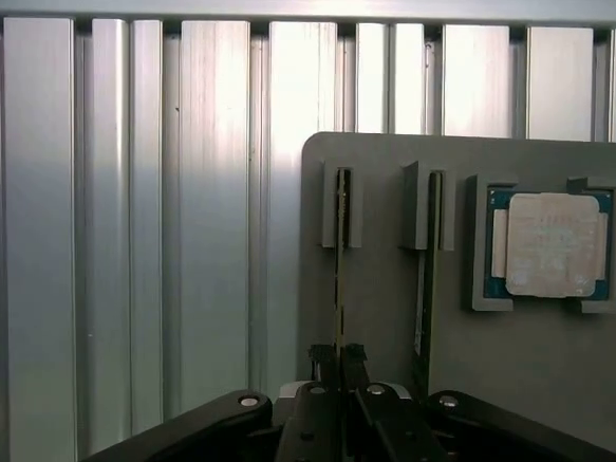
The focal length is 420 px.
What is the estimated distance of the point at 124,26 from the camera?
18.9cm

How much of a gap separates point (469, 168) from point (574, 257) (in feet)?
0.186

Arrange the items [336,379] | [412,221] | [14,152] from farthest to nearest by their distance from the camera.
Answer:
[14,152] > [412,221] > [336,379]

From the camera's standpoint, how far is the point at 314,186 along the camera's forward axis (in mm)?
184

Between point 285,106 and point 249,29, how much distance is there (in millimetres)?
40

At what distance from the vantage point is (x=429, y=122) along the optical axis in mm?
191

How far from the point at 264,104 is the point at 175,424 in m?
0.144

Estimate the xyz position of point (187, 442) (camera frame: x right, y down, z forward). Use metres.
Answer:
(-0.025, 0.043, 0.085)

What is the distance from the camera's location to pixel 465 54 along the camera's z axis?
0.190 m

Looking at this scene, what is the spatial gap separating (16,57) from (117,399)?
0.534 feet

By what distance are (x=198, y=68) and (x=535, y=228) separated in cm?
16.3

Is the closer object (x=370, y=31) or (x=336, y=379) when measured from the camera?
(x=336, y=379)

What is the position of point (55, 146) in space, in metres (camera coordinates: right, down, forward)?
(-0.115, -0.039, 0.189)

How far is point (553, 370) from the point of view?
0.186 meters

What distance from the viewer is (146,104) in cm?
19.0

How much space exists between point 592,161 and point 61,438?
27.4 centimetres

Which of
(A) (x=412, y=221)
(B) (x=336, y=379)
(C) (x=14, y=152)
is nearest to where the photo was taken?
(B) (x=336, y=379)

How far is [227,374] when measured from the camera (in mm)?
191

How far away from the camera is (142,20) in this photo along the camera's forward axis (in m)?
0.189

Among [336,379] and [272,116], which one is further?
[272,116]

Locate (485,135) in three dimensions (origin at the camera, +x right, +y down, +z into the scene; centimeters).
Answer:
(8.2, -4.4, 19.0)

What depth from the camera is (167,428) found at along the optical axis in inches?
3.50
